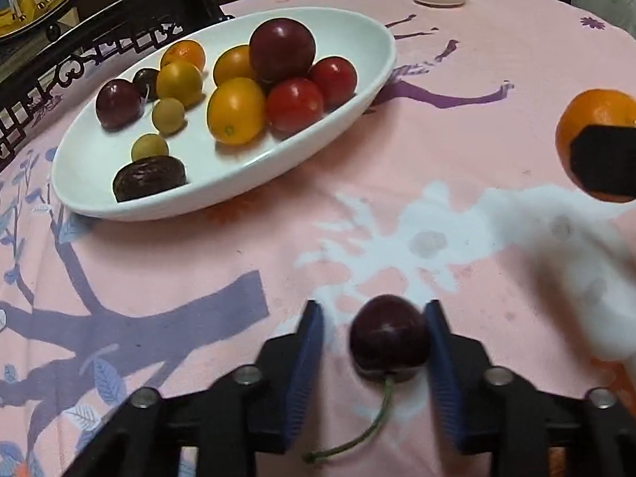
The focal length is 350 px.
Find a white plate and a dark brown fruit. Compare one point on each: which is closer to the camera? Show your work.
White plate: at (91, 154), depth ≈ 19.7 cm
Dark brown fruit: at (388, 335), depth ≈ 10.1 cm
Depths: 10.1 < 19.7
Closer: dark brown fruit
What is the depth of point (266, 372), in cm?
8.2
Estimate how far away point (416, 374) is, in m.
0.11
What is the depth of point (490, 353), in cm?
11.7
